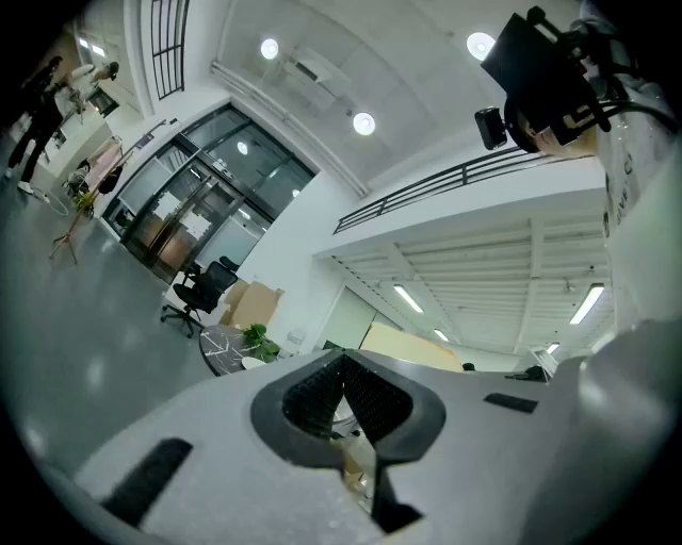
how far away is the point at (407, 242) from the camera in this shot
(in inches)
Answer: Approximately 95.5in.
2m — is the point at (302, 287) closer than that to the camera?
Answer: No.
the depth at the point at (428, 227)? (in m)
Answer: Approximately 1.703m.
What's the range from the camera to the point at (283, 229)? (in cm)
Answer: Approximately 356.5cm.
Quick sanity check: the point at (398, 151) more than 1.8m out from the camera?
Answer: Yes.
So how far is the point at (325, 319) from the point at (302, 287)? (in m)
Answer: Approximately 1.053m.
